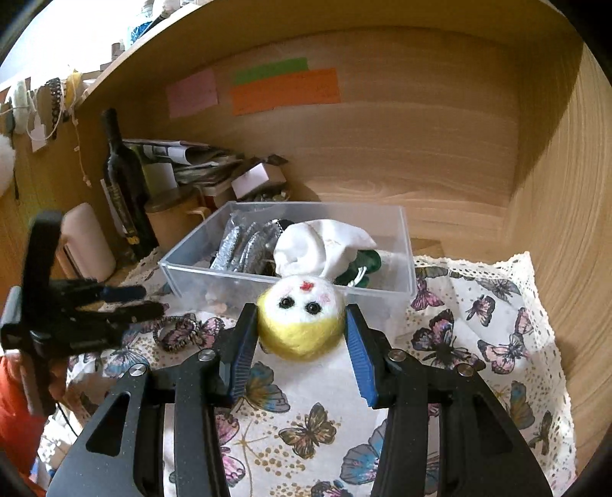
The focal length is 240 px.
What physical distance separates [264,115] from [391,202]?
278 mm

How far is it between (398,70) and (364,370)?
0.391 m

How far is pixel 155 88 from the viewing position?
0.376 m

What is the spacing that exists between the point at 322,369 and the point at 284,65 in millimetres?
438

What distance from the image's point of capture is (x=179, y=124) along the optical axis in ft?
1.406

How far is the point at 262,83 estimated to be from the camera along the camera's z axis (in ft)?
1.106

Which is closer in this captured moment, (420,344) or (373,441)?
(373,441)

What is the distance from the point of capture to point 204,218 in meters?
0.313

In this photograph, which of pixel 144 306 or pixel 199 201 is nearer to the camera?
pixel 144 306

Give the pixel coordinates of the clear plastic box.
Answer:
(214, 276)

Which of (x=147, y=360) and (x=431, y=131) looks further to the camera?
(x=431, y=131)

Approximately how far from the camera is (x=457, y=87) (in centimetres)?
23.4

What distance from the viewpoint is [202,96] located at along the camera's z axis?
377 millimetres

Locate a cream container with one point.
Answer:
[90,241]

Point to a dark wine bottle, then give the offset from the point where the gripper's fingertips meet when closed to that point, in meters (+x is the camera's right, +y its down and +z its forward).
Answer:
[122,184], offset (-0.282, -0.148, 0.159)

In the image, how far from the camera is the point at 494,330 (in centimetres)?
17.9

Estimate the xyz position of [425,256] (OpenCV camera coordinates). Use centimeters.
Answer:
(17.6, 0.4, 30.0)

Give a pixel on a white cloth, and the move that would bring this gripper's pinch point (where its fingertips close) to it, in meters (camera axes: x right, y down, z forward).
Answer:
[325, 245], offset (0.024, -0.045, 0.101)

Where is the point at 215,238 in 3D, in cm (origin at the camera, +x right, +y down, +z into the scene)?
(-11.8, -2.2, 31.9)

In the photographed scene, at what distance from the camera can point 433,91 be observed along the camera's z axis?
0.840ft

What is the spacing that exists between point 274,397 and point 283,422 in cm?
2.5
